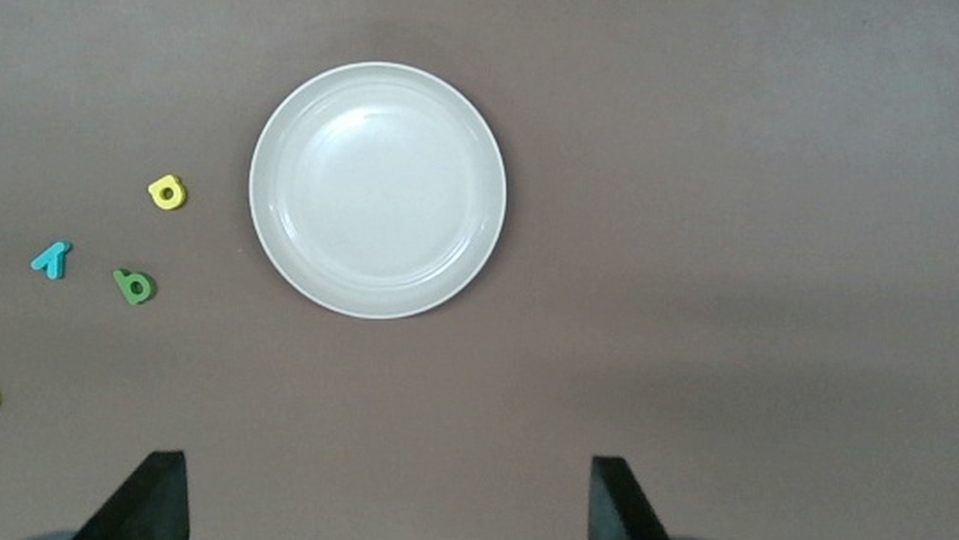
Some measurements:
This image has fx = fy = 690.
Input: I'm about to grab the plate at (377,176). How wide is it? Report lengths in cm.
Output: 19.7 cm
